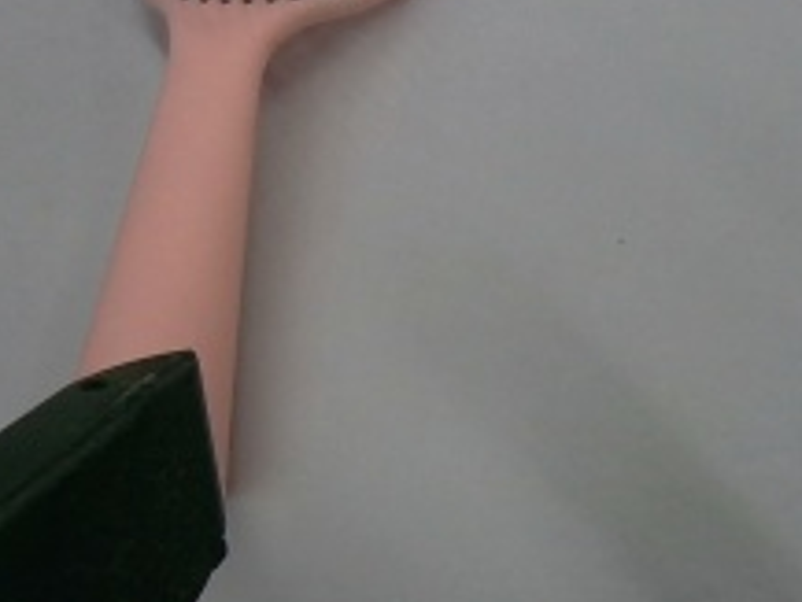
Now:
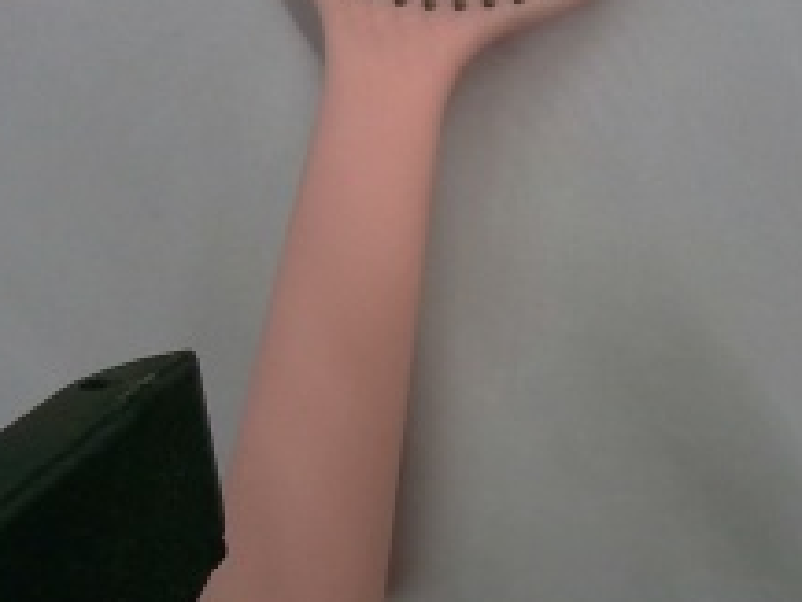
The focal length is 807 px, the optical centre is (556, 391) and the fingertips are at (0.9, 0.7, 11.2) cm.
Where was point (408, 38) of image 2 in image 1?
[231, 23]
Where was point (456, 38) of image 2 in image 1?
[270, 22]
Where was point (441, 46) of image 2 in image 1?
[258, 27]
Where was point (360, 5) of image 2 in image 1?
[195, 7]
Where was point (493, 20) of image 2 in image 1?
[300, 9]
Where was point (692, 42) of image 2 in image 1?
[474, 28]
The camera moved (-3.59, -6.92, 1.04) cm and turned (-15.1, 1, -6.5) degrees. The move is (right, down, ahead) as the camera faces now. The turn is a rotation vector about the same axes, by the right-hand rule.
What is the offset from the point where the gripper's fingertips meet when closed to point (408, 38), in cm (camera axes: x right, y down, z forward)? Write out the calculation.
Match in image 1: (231, 23)
Lens distortion: small
Without the rotation = (231, 23) rotated by (15.1, -1, 6.5) degrees = (217, -327)
Parallax in y = -327 − 38 = -365 px
Pixels from centre = -327 − 391 = -718 px
Depth = (focal length × move down − pixels from centre × move ahead) / parallax = (807 × (-6.92) − (-718) × 1.04) / (-365) = (-5584.44 − (-746.72)) / (-365) = -4837.72 / (-365) = 13.3 cm
Right of the camera = (x − centre x) × depth / focal length = (408 − 556) × 13.3 / 807 = -2.4 cm
Down from the camera = (y − centre y) × depth / focal length = (38 − 391) × 13.3 / 807 = -5.8 cm
Offset = (right, down, depth) − fingertips = (-2.4, -5.8, 13.3) − (0.9, 0.7, 11.2) = (-3.3, -6.5, 2.1) cm
If I closed now, would that point be between the fingertips? no
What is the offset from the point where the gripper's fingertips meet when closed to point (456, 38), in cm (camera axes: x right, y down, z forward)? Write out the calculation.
Match in image 1: (270, 22)
Lens distortion: small
Without the rotation = (270, 22) rotated by (15.1, -1, 6.5) degrees = (264, -322)
Parallax in y = -322 − 38 = -360 px
Pixels from centre = -322 − 391 = -713 px
Depth = (focal length × move down − pixels from centre × move ahead) / parallax = (807 × (-6.92) − (-713) × 1.04) / (-360) = (-5584.44 − (-741.52)) / (-360) = -4842.92 / (-360) = 13.5 cm
Right of the camera = (x − centre x) × depth / focal length = (456 − 556) × 13.5 / 807 = -1.7 cm
Down from the camera = (y − centre y) × depth / focal length = (38 − 391) × 13.5 / 807 = -5.9 cm
Offset = (right, down, depth) − fingertips = (-1.7, -5.9, 13.5) − (0.9, 0.7, 11.2) = (-2.6, -6.6, 2.3) cm
If I closed now, would that point be between the fingertips? no
